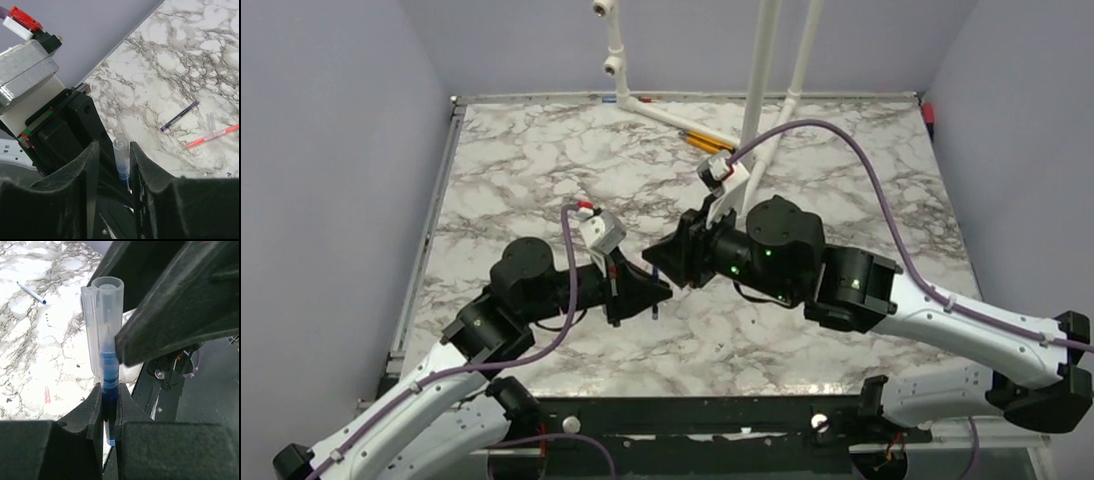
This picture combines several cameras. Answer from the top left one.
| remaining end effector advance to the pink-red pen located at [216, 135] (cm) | 17.1 |
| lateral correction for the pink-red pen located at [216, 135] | right |
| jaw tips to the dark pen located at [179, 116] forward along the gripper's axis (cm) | 24.1 |
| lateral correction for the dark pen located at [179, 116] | right |
